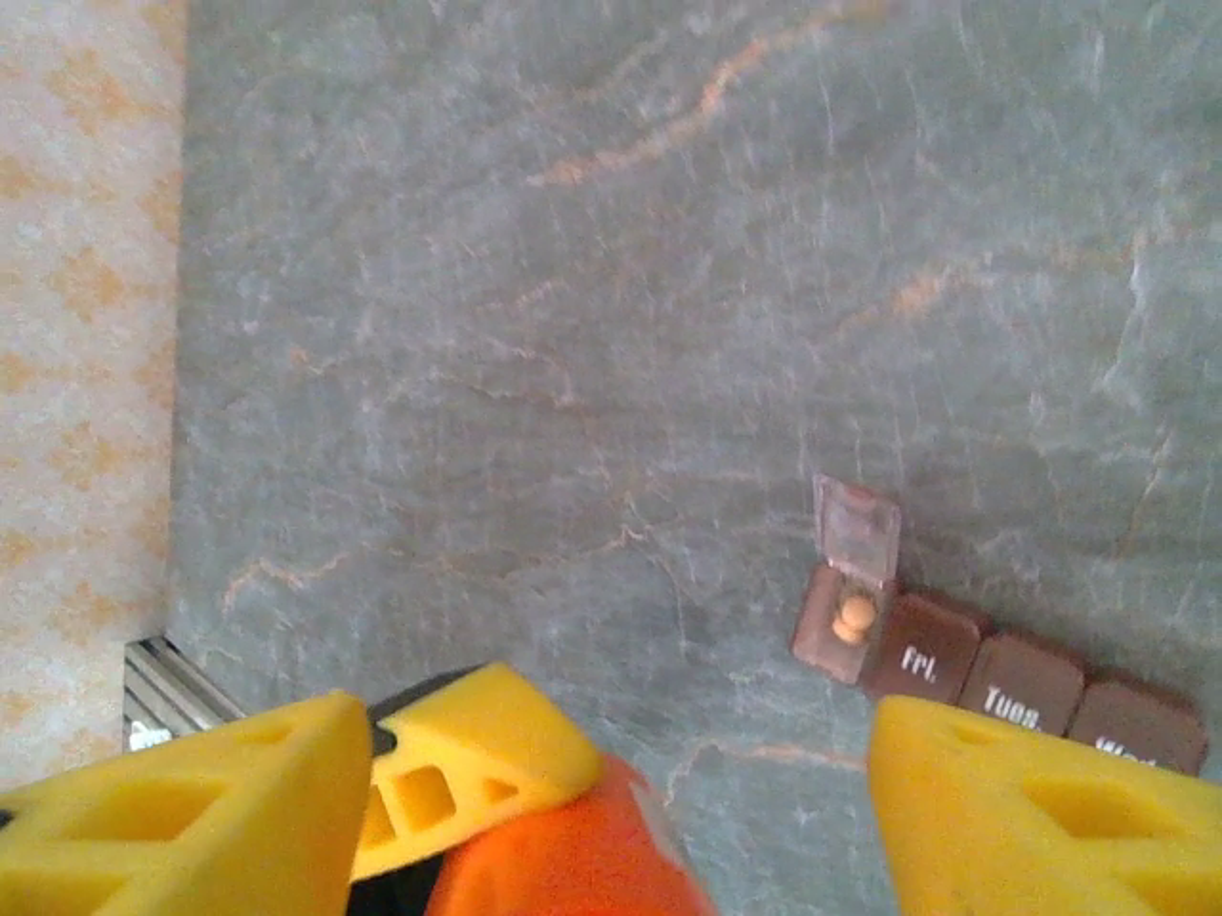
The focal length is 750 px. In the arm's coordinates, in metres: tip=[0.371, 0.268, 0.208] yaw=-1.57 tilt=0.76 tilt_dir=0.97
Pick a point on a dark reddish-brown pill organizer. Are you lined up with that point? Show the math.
Dark reddish-brown pill organizer: pixel (1001, 684)
Going straight down, the gripper lands at: (977, 531)
Error right in the picture: about 0.013 m
Error up in the picture: about -0.041 m
Picture right, in the arm's axes = (cos(yaw), sin(yaw)) = (cos(-1.57), sin(-1.57)) = (0.001, -1.000)
Picture up, in the arm's axes = (-sin(yaw), cos(yaw)) = (1.000, 0.001)
Move = error right * picture right + error up * picture up = 0.013 * (0.001, -1.000) + (-0.041) * (1.000, 0.001) = (-0.041, -0.013) m
New position = tip + move = (0.371, 0.268) + (-0.041, -0.013) = (0.330, 0.255) m
Length of the move = sqrt((-0.041)^2 + (-0.013)^2) = 0.043 m
Lined up (within 0.02 m)? 0.043 >= 0.02, so no
